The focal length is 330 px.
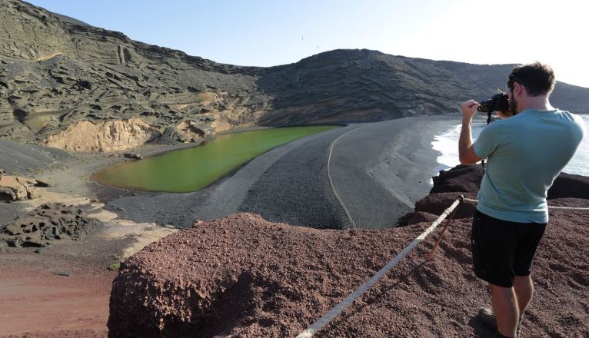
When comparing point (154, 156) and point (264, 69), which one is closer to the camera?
point (154, 156)

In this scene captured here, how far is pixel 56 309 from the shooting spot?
4805mm

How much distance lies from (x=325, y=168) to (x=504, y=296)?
11276 mm

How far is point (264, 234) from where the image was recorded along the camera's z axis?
3.70m

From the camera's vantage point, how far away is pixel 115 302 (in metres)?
2.99

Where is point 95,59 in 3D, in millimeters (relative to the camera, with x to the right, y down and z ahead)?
(-18472, -10183, 30281)

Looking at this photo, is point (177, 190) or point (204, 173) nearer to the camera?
point (177, 190)

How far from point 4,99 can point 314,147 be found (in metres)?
17.9

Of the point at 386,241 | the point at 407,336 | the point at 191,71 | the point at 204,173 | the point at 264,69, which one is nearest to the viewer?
the point at 407,336

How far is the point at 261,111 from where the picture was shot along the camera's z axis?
3922 cm

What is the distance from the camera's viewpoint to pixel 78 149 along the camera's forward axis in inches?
793

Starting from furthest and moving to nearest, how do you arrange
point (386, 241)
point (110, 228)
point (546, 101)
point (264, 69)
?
point (264, 69) → point (110, 228) → point (386, 241) → point (546, 101)

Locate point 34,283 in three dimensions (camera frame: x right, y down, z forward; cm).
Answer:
(-474, 209, 593)

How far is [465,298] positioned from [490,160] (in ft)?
4.67

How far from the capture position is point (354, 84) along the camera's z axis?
140 ft

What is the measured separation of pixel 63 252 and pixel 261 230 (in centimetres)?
649

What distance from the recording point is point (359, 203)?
996 centimetres

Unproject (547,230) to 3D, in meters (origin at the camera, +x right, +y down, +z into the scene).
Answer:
(2.87, 0.70, 3.71)

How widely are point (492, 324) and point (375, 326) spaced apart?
0.84 metres

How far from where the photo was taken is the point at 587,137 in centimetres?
2281

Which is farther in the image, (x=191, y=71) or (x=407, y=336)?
(x=191, y=71)

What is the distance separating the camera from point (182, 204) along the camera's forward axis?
38.0 ft

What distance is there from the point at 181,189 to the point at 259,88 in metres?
30.0
